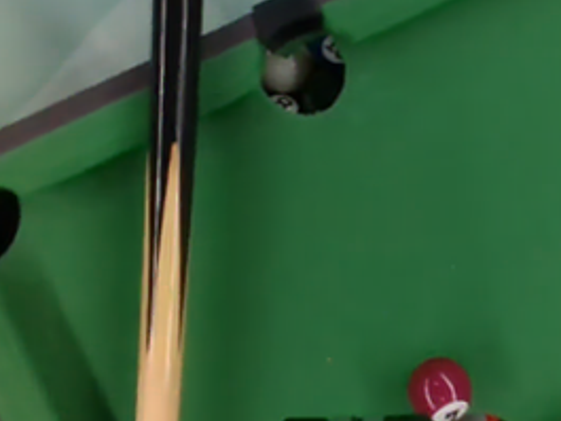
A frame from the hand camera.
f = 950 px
Input: Which is the closer of the two, pixel (x=407, y=68) or pixel (x=37, y=60)?
a: pixel (x=407, y=68) b: pixel (x=37, y=60)
Output: a
Input: How far is pixel (x=83, y=242) from where the picture was taken?
a: 39.8cm b: 63.2cm
Output: a
Input: Pixel (x=37, y=60) to pixel (x=208, y=191), how far?
a: 38.5cm b: 21.3cm c: 11.8cm d: 6.5cm
Output: c
Input: Who's closer to the camera, pixel (x=145, y=3) or pixel (x=407, y=362)?
a: pixel (x=145, y=3) b: pixel (x=407, y=362)
Output: b
Input: please estimate depth for pixel (x=208, y=191)
a: 39.4cm b: 19.5cm
Output: a
